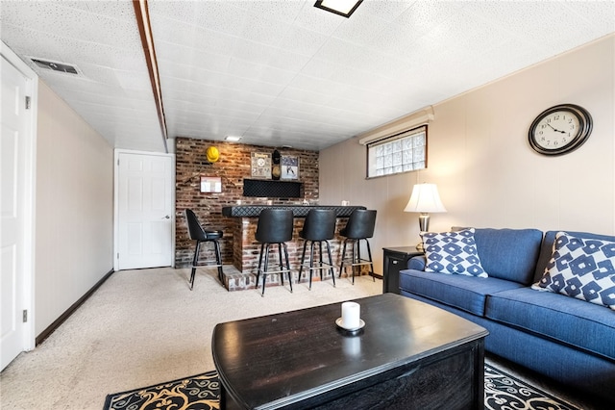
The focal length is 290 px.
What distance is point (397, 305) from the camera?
1733mm

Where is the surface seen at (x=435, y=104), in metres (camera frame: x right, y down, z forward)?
(1.60, -1.25, 3.60)

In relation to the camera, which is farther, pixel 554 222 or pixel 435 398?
pixel 554 222

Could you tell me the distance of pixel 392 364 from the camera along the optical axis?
1.10 metres

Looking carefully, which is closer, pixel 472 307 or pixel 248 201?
pixel 472 307

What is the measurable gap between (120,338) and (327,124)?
3.65 m

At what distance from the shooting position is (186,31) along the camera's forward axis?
2.08 m

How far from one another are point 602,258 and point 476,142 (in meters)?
1.67

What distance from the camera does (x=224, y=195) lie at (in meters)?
5.55

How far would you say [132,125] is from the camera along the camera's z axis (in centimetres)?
373

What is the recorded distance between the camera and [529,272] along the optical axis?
2338 mm

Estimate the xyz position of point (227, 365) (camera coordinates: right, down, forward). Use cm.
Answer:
(-29, 59, 106)

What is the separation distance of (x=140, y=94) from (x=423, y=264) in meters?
3.14

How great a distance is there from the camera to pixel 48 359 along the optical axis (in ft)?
6.68

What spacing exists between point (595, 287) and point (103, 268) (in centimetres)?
537

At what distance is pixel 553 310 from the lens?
5.55 feet

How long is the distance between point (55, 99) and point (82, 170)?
938 mm

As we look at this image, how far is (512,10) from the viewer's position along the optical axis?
75.2 inches

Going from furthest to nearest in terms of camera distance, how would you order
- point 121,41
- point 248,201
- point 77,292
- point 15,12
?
point 248,201 → point 77,292 → point 121,41 → point 15,12

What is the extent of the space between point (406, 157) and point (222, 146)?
11.2 ft

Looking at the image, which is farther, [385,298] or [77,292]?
[77,292]

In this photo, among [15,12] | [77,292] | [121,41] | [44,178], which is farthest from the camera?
[77,292]

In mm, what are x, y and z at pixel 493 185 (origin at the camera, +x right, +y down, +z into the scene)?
(1912, -203, 2977)
